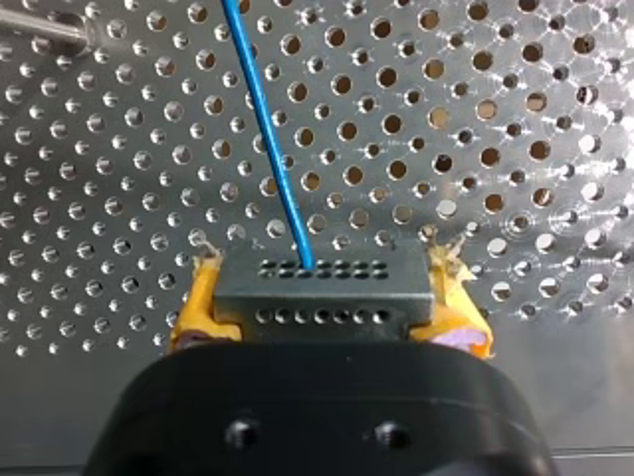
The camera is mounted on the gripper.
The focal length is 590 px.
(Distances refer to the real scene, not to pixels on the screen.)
the spot at (375, 435) to the spot at (325, 393) dist ... 1 centimeter.
the spot at (56, 330) to the spot at (369, 129) dist ... 19 centimeters.
the spot at (113, 183) to the spot at (254, 137) dist ... 8 centimeters.
the spot at (254, 137) camera depth ... 27 centimeters.
the spot at (56, 330) camera depth ... 32 centimeters.
